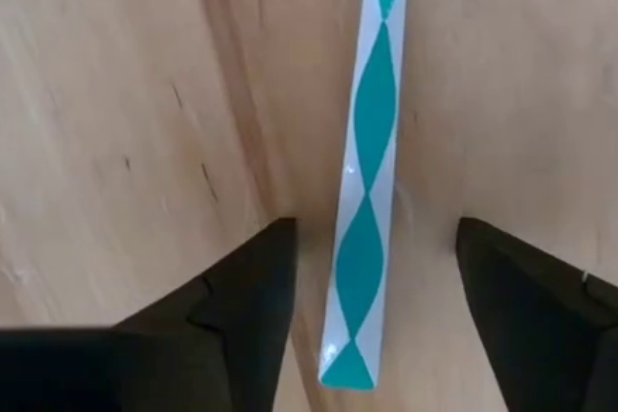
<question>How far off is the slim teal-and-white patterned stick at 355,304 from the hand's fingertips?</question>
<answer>16 mm from the fingertips.</answer>
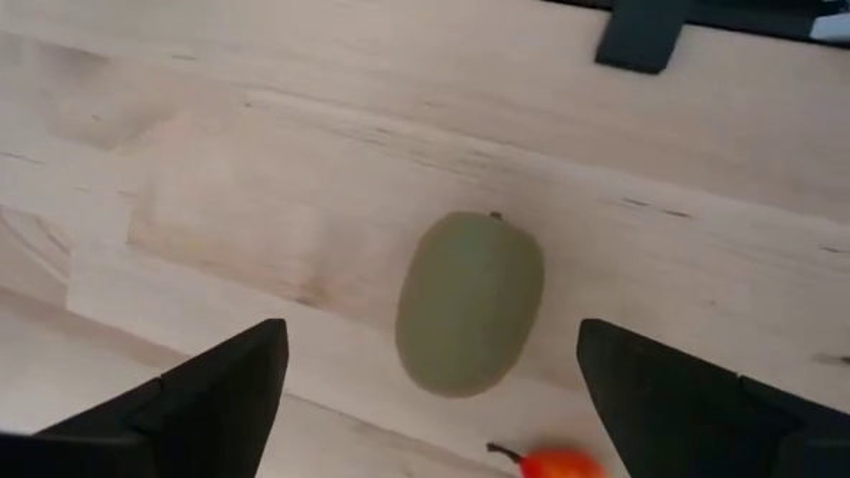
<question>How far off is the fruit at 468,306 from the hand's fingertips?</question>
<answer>51 mm from the fingertips.</answer>
